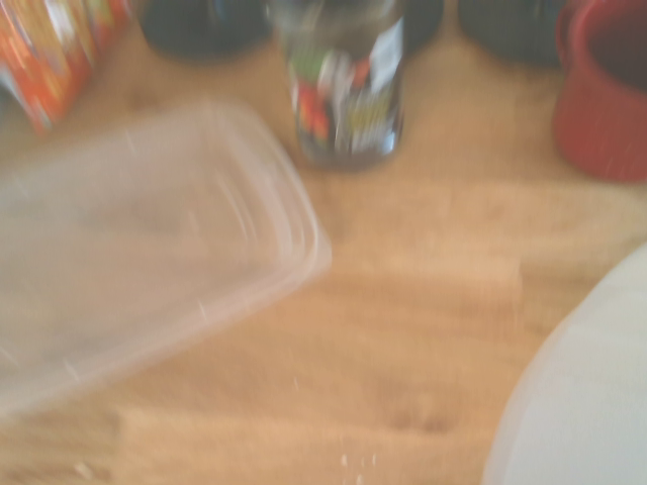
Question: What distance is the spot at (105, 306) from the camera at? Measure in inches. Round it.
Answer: That's 13 inches.

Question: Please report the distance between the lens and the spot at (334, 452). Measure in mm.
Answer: About 283 millimetres.

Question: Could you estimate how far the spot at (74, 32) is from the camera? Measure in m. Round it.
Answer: Its depth is about 0.40 metres.

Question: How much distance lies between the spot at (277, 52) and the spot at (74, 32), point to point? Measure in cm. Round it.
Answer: approx 13 centimetres

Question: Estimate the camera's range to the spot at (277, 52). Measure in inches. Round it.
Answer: I'd say 16 inches.

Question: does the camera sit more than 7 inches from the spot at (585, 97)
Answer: Yes.

